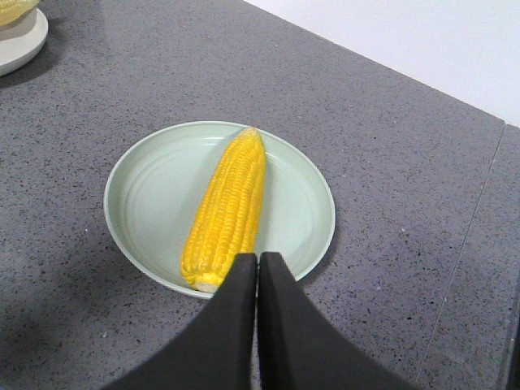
Check this for me: is the corn cob seen at (224, 227) wider than 7 centimetres? Answer: no
Does the green plate seen at (158, 182) have to move left or right to be centred horizontally in the picture? Answer: right
